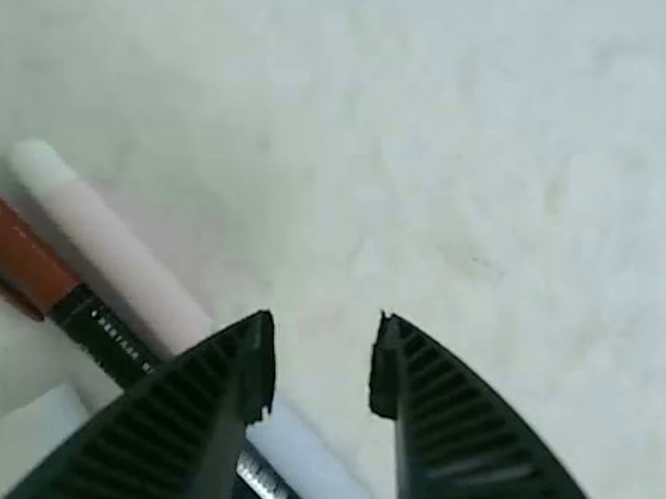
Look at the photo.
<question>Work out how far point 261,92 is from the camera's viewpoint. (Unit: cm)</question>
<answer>The depth is 17.9 cm.</answer>
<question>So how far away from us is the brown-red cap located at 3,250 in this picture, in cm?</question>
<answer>About 15.8 cm from the camera.</answer>
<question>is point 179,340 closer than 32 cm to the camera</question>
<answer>yes</answer>
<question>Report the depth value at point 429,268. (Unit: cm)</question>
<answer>Somewhere near 18.3 cm.</answer>
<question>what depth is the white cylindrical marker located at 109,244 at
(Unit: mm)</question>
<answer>Close to 167 mm.</answer>
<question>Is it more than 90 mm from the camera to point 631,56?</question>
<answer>yes</answer>
